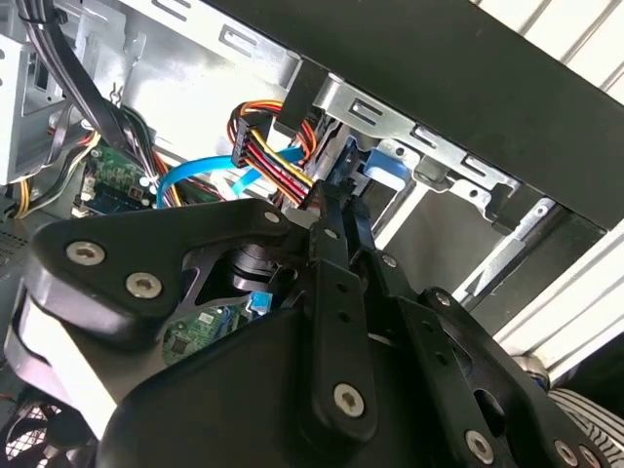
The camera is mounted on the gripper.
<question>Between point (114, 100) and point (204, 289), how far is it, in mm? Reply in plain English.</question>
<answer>Roughly 189 mm in a straight line.</answer>
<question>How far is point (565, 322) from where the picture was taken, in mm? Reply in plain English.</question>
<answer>About 399 mm from the camera.</answer>
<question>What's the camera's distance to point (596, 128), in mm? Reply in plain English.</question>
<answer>Somewhere near 126 mm.</answer>
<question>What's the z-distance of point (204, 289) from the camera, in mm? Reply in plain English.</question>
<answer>About 101 mm from the camera.</answer>
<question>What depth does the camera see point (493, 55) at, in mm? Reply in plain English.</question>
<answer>Depth: 116 mm.</answer>
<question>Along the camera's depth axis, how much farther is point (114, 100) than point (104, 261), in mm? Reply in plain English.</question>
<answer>Around 165 mm, I think.</answer>
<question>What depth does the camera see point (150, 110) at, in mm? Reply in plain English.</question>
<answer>I'd say 306 mm.</answer>
